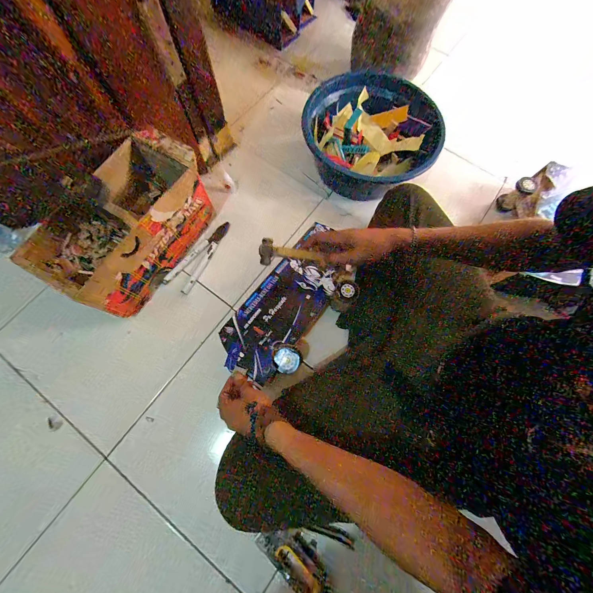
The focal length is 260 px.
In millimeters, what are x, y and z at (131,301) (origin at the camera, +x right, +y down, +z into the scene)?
(-355, 12, 556)

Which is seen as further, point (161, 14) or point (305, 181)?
point (305, 181)

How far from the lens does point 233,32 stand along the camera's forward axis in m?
0.823

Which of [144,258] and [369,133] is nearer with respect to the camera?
[144,258]

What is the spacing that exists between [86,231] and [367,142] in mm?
706

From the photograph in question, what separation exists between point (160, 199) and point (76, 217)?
0.591 feet

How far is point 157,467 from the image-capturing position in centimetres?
52.6

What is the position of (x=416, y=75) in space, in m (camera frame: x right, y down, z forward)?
(0.398, -0.732, 0.854)

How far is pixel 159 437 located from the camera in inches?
21.32

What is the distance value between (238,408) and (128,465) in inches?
11.85

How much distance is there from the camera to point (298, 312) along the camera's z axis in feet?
1.672

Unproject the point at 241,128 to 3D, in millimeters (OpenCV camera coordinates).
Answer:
(-164, -499, 769)

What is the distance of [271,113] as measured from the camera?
2.555 ft

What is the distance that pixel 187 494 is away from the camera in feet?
1.722

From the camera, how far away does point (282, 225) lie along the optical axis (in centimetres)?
73.6

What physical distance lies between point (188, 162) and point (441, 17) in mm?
696

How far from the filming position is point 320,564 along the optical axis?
17.91 inches

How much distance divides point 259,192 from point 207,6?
59.6cm

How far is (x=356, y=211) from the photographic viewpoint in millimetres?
719

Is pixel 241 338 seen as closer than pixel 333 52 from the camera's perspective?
Yes

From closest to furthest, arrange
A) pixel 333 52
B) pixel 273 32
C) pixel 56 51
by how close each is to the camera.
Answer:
pixel 56 51 < pixel 273 32 < pixel 333 52

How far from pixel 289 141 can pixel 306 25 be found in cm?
46.8

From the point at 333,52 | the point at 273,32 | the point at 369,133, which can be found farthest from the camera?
the point at 333,52
